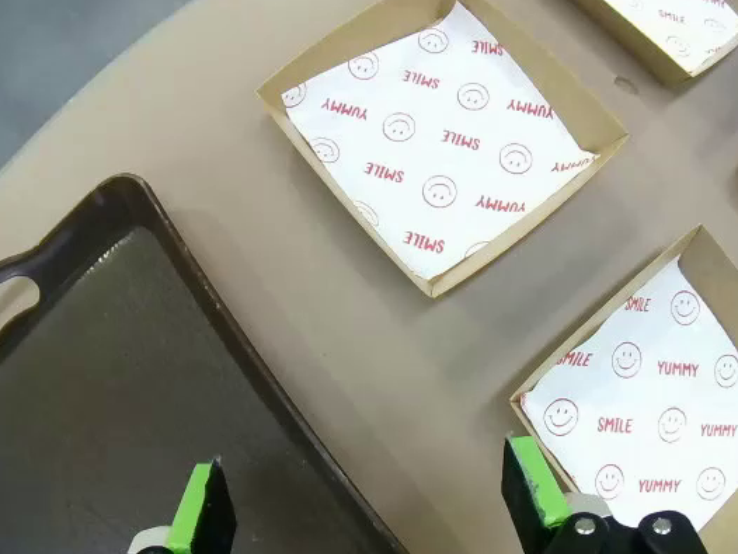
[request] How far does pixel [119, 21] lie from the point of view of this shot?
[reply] Roughly 91.1 cm from the viewpoint.
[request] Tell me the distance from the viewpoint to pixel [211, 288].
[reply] Looks like 23.6 cm.
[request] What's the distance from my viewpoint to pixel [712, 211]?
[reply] About 23.8 cm.
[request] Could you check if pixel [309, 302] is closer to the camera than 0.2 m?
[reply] No.
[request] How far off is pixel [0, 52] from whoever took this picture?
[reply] Estimated at 97.1 cm.
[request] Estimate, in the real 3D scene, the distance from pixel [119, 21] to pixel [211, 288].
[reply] They're about 99.1 cm apart.
